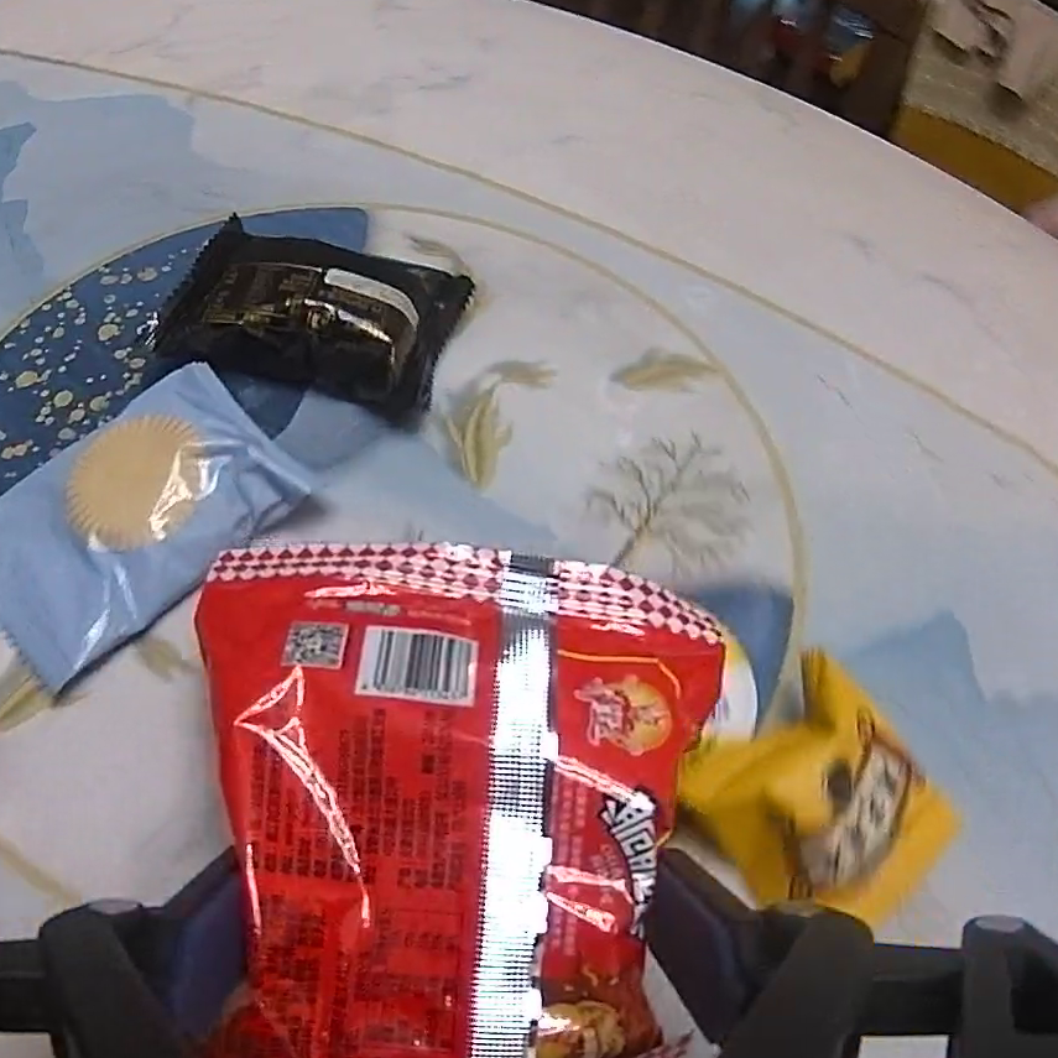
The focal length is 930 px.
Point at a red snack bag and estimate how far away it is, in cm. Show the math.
Position in the image: (454, 738)
Endpoints: (230, 820), (669, 825)
Apparent span = √((669 − 230)² + (825 − 820)²) = 439 px
Real span ≈ 6.6 cm
Distance from the camera = focal length × real span / apparent span = 930 × 6.6 / 439 = 14.0 cm
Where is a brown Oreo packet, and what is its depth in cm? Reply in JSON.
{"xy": [309, 313], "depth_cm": 23.1}
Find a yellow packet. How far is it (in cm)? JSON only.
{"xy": [825, 811], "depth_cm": 17.6}
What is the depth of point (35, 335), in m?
0.25
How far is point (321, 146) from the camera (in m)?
0.31
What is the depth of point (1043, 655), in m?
0.23
